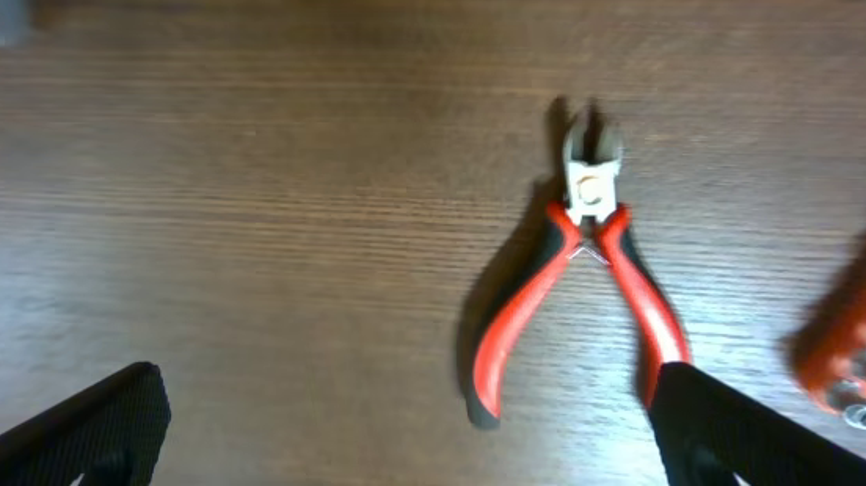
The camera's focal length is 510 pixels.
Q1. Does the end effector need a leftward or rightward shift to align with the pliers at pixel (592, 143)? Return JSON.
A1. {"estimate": "right"}

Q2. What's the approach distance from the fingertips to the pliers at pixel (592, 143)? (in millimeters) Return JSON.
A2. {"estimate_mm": 80}

